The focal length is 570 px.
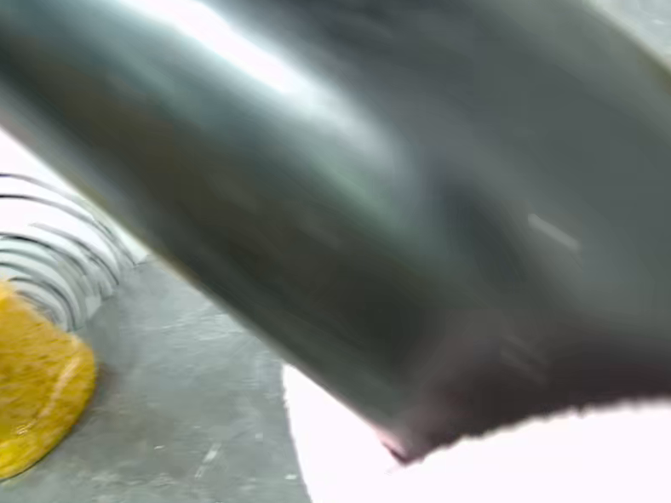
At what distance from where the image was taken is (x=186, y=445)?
1.431 ft

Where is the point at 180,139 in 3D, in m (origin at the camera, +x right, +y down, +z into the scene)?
(-0.017, -0.012, 0.072)

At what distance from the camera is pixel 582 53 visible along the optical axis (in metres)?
0.062

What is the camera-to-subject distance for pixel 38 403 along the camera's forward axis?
52.0 centimetres

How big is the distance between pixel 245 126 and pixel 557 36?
35 mm

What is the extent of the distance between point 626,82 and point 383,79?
2.7 cm

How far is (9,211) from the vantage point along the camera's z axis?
0.707 m

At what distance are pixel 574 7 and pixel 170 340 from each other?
0.535 meters

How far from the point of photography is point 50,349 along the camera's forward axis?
0.542 m

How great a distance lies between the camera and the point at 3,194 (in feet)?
2.311

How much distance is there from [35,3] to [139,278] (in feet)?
2.130

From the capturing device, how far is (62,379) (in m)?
0.538

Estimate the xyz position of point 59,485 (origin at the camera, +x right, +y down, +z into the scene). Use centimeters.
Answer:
(-22.1, 18.1, 49.2)

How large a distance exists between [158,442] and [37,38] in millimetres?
425

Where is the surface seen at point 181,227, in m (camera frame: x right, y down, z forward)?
(-0.018, -0.002, 0.076)

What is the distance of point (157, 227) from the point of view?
7.9 centimetres

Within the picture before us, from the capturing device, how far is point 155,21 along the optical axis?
0.070 m
